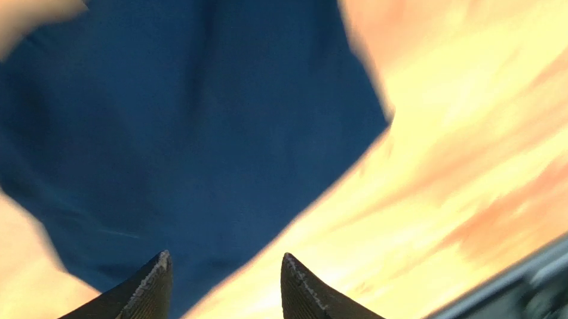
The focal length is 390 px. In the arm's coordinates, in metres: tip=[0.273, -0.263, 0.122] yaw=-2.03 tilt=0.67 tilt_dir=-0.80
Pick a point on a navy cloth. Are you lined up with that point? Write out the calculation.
Navy cloth: at (177, 112)
Going straight down, the gripper lands at: (180, 197)
Gap right in the picture ≈ -0.001 m
Gap up in the picture ≈ 0.055 m
Picture right, in the arm's axes = (cos(yaw), sin(yaw)) = (cos(-2.03), sin(-2.03)) = (-0.443, -0.896)
Picture up, in the arm's axes = (-sin(yaw), cos(yaw)) = (0.896, -0.443)
Move = gap right * picture right + gap up * picture up = -0.001 * (-0.443, -0.896) + 0.055 * (0.896, -0.443) = (0.050, -0.023) m
New position = tip + move = (0.273, -0.263) + (0.050, -0.023) = (0.323, -0.286) m
Distance to move = sqrt(0.050^2 + (-0.023)^2) = 0.055 m
Lined up (within 0.02 m)? 0.055 >= 0.02, so no
